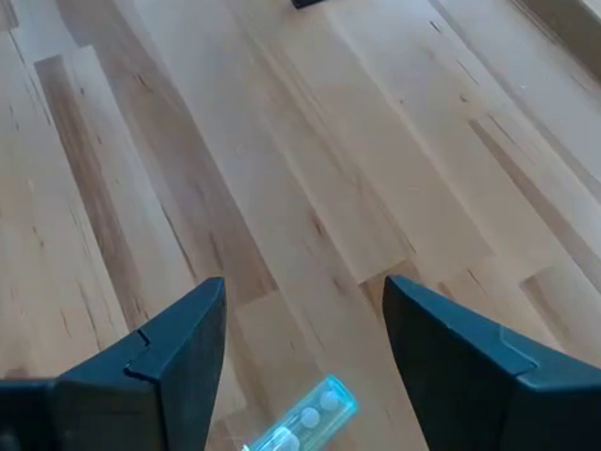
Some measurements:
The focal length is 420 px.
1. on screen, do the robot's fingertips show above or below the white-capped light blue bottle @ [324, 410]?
Above.
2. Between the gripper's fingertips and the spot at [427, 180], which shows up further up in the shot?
The spot at [427, 180].
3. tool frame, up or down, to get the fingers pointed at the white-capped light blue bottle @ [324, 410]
Down.
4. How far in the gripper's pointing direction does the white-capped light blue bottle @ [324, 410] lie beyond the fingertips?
2.9 inches.
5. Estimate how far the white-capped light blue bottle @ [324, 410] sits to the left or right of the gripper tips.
Right: 0.7 inches.
